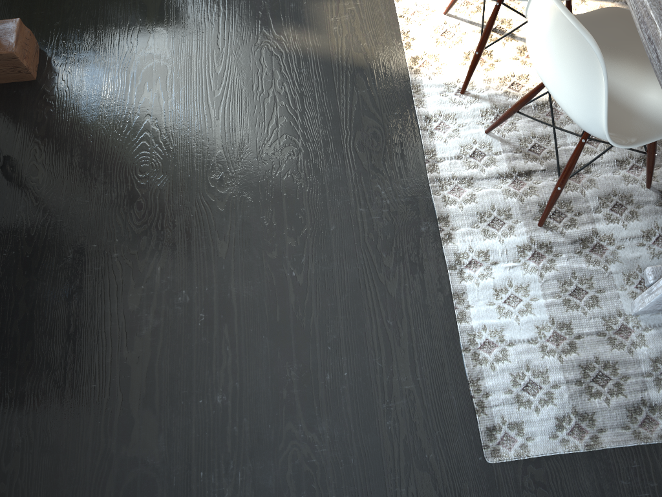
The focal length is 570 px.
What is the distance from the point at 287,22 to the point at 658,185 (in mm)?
1479

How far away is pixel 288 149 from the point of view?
80.0 inches

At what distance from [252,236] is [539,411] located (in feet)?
3.36

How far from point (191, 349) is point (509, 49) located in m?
1.57

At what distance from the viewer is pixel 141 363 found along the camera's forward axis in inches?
69.0

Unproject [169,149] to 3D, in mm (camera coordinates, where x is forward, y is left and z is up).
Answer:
(2066, 584, 355)

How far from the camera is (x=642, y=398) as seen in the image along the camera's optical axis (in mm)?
1607

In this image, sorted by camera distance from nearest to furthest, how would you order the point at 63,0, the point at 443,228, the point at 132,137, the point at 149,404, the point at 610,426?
the point at 610,426 < the point at 149,404 < the point at 443,228 < the point at 132,137 < the point at 63,0

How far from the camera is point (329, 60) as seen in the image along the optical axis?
2185mm

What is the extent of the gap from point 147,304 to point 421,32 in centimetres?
143

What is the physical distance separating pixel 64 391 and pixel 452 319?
47.0 inches

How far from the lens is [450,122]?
6.66 feet

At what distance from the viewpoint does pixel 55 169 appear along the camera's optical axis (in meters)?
2.06

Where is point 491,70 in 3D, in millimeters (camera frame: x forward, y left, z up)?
(2107, -590, 652)

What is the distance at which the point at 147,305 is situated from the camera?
5.99 ft

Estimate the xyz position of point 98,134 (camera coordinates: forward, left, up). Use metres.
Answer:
(2.11, 0.86, 0.42)

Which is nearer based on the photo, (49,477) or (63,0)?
(49,477)

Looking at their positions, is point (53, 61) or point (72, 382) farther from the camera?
point (53, 61)

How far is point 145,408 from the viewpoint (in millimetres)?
1696

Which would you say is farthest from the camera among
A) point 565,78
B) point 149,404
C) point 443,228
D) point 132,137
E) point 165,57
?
point 165,57

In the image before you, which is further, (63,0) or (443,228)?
(63,0)

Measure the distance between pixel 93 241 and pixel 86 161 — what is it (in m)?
0.33

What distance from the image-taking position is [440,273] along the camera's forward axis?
1.81 metres
